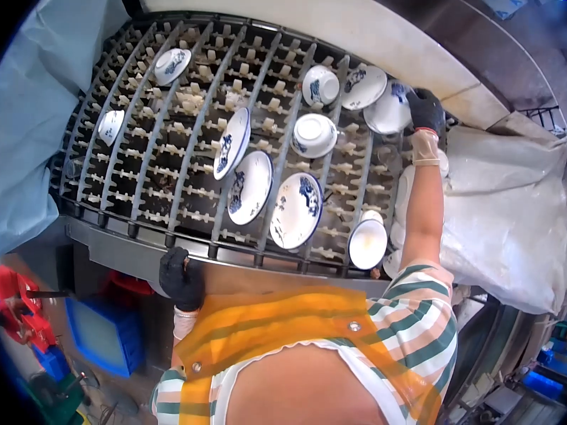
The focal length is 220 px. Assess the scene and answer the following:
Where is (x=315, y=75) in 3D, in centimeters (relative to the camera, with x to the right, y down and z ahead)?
(6.9, -32.4, 43.6)

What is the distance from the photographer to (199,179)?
0.850 metres

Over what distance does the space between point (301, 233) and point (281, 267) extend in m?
0.131

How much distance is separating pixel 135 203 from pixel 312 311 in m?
0.425

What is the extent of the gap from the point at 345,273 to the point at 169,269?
380 millimetres

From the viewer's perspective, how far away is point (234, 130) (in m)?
0.447

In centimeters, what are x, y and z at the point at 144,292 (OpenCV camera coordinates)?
(-78.7, 44.1, 98.1)

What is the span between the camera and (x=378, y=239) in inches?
18.28

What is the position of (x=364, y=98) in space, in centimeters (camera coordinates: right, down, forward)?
(19.8, -28.8, 46.4)

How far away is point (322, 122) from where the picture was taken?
448mm

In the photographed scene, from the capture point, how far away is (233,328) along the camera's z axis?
0.234 meters

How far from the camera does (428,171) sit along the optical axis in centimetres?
34.2

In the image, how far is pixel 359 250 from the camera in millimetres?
453

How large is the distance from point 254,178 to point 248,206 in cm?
5.8

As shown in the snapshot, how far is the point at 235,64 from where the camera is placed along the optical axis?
0.473 meters

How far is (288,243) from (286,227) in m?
0.040

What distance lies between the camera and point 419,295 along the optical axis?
0.219 m

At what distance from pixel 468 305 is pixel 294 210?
2254mm
